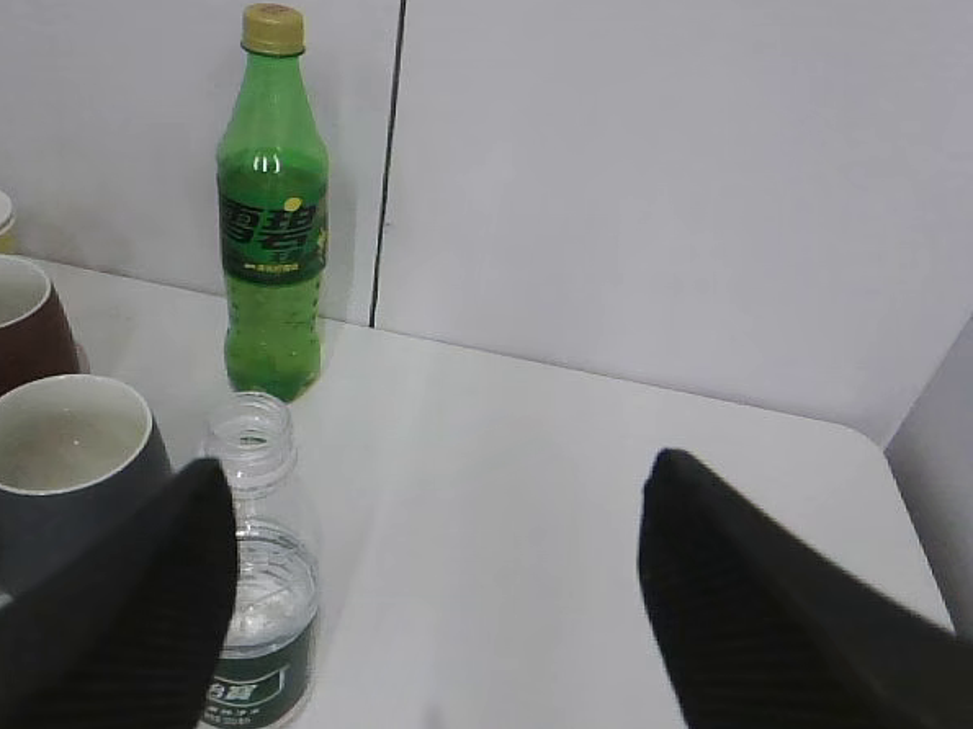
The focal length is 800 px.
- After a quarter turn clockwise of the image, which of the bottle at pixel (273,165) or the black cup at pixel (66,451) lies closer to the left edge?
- The black cup.
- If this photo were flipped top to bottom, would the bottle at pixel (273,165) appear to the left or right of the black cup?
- Right.
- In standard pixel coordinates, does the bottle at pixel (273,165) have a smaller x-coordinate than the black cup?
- No.
